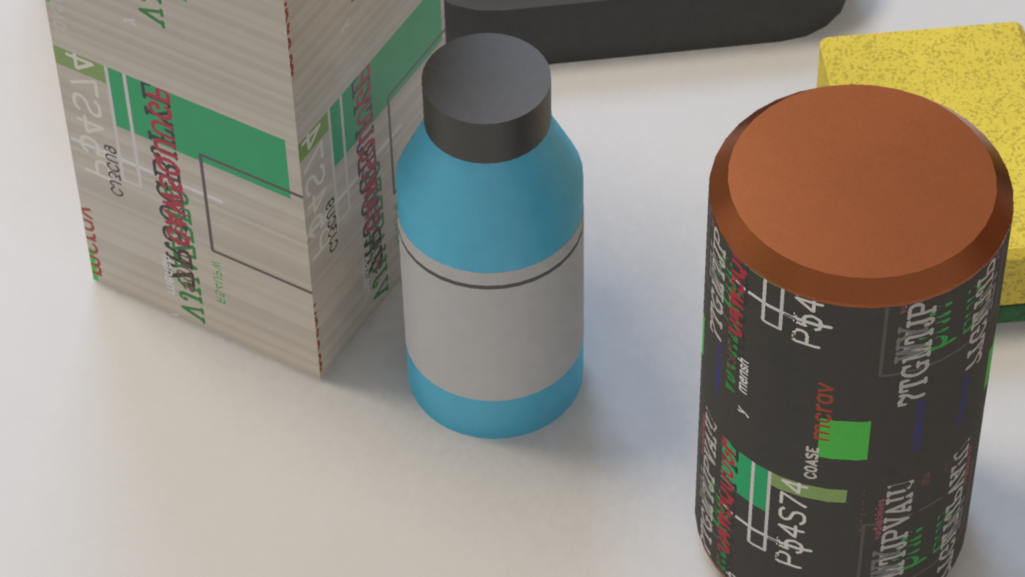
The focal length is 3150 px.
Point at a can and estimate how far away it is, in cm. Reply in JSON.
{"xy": [847, 334], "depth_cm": 67.0}
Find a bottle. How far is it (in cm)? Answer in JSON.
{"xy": [491, 243], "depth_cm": 73.7}
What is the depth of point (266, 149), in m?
0.748
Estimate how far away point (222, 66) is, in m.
0.735
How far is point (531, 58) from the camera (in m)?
0.732
